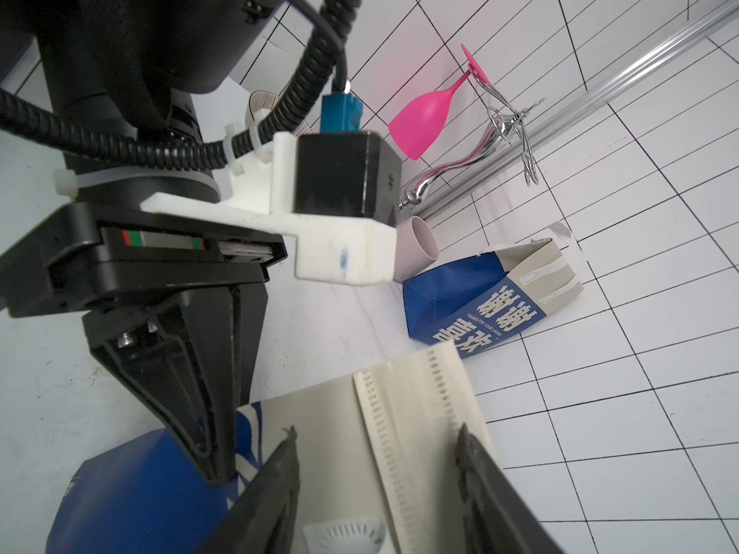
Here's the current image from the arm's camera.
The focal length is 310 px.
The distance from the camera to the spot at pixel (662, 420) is 46 cm.
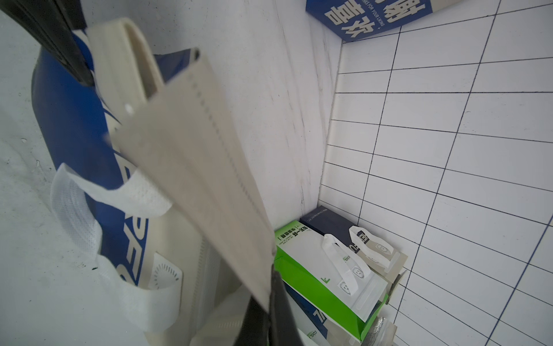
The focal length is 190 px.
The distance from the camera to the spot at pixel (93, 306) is 30 cm.
